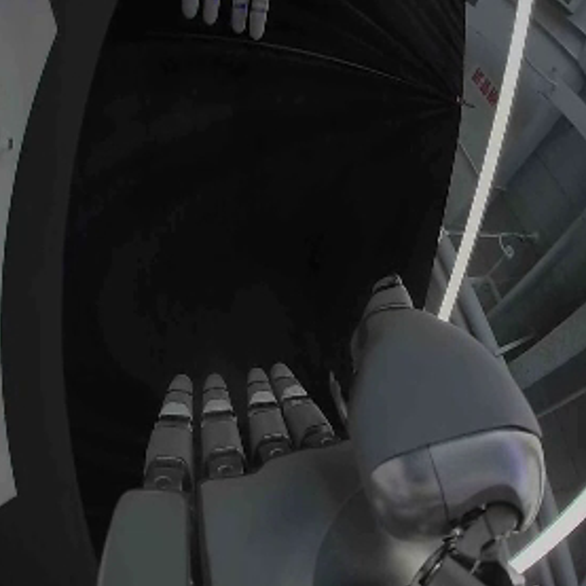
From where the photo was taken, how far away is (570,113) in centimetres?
100.5

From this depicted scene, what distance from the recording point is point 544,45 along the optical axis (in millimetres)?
1155

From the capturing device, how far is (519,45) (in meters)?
0.84

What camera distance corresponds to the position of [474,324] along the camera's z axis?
5.835 feet

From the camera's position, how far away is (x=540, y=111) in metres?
1.31

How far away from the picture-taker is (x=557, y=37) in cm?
105.6
